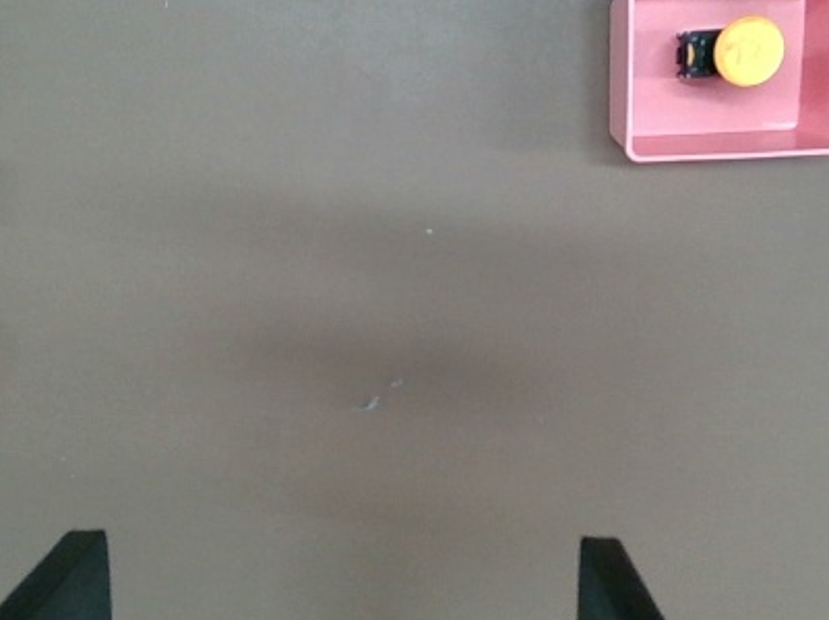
Along the approach axis only, how far from the fingertips to the yellow button, in metres? -> 0.303 m
Tell me the sideways distance I'd have to cover to line up with the yellow button. Answer in metres. -> right 0.210 m
